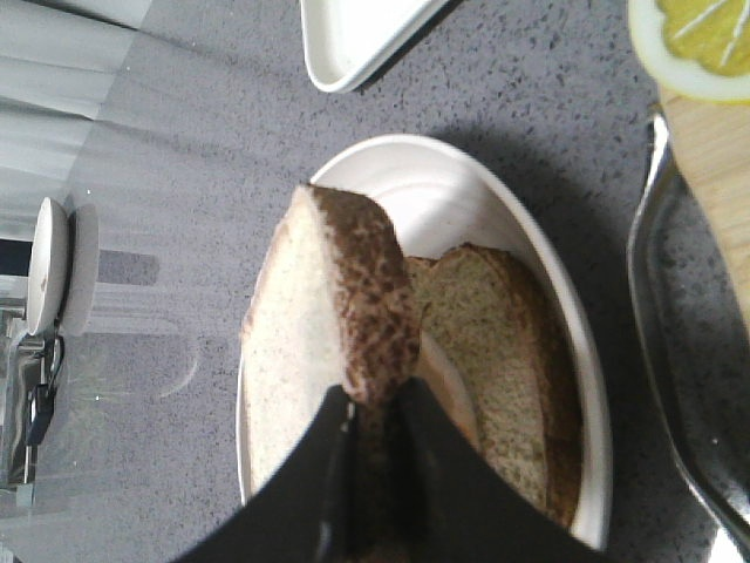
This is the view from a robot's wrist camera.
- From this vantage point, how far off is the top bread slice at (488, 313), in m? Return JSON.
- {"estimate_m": 0.163}
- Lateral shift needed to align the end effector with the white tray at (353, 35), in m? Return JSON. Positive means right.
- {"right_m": -0.013}
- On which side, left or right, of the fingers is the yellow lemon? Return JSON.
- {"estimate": "right"}
